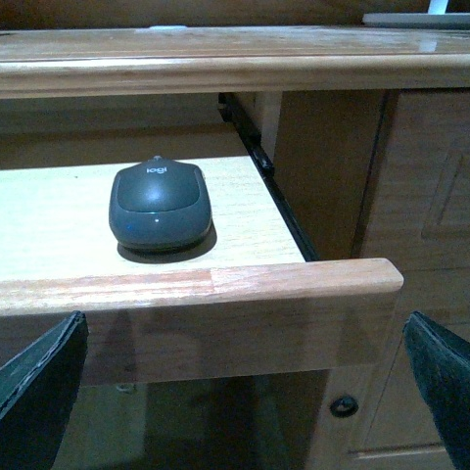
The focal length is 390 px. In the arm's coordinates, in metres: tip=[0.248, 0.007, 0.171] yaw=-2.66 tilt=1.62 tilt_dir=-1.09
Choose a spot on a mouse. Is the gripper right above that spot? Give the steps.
Mouse: pixel (159, 211)
Going straight down, the gripper lands at: (240, 456)
Gap right in the picture ≈ -0.036 m
Gap up in the picture ≈ 0.113 m
Picture right, in the arm's axes = (cos(yaw), sin(yaw)) = (cos(-2.66), sin(-2.66)) = (-0.886, -0.463)
Picture up, in the arm's axes = (-sin(yaw), cos(yaw)) = (0.463, -0.886)
Move = gap right × picture right + gap up × picture up = -0.036 × (-0.886, -0.463) + 0.113 × (0.463, -0.886) = (0.084, -0.083) m
New position = tip + move = (0.248, 0.007) + (0.084, -0.083) = (0.332, -0.076) m
Distance to move = √(0.084² + (-0.083)²) = 0.118 m
Lined up (within 0.02 m)? 0.118 ≥ 0.02, so no
